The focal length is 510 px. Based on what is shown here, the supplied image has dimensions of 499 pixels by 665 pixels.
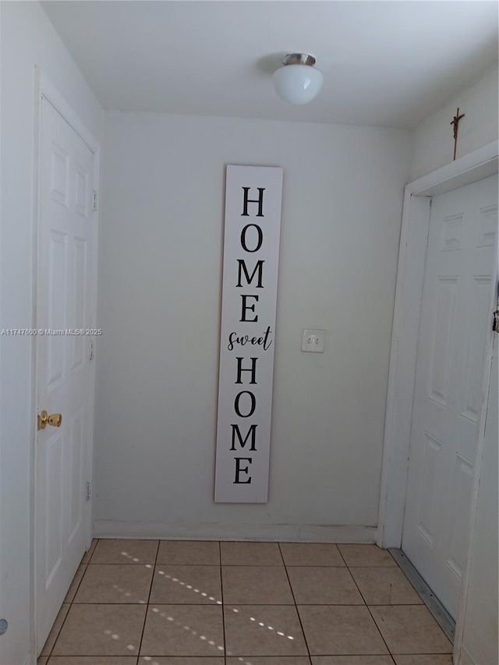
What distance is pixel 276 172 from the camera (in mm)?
2697

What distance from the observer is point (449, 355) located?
2410 mm

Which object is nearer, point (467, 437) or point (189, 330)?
point (467, 437)

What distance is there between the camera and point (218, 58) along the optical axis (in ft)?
6.46

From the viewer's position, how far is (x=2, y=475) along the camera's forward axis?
1.52 m

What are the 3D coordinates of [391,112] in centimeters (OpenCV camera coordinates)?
(70, -108, 250)

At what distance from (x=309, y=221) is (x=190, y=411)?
1236 millimetres

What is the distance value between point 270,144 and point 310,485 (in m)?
1.91

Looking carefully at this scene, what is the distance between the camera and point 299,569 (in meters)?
2.64

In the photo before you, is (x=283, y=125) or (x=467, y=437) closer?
(x=467, y=437)

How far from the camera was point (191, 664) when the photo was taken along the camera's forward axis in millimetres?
1931

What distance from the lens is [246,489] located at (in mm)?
2861

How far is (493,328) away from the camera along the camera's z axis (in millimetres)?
1886

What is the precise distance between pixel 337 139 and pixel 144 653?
2.56 metres

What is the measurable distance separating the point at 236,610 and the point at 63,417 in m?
1.15

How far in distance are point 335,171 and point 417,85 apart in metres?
0.67

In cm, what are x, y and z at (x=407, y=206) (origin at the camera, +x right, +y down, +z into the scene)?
(84, -67, 271)

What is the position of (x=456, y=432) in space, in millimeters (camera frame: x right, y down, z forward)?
(941, 454, 2312)

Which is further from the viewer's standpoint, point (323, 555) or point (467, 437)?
point (323, 555)

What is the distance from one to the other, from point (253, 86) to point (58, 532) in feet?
6.86

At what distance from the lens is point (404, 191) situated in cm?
277
